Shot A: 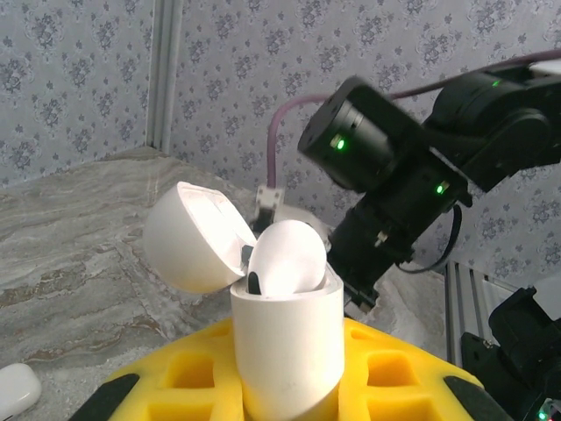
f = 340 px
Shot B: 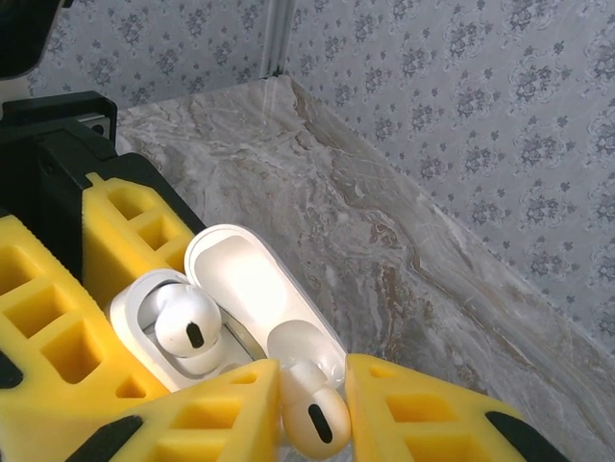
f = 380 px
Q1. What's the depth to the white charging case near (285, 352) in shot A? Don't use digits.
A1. six centimetres

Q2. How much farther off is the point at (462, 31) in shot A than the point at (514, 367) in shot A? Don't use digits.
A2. twenty-two centimetres

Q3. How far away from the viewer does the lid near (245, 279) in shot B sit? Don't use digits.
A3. nine centimetres

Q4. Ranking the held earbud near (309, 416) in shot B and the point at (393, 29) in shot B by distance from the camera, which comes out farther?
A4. the point at (393, 29) in shot B

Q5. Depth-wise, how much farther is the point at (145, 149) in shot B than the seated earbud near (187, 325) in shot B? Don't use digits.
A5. forty-nine centimetres

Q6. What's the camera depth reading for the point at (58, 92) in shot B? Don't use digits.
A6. sixty centimetres

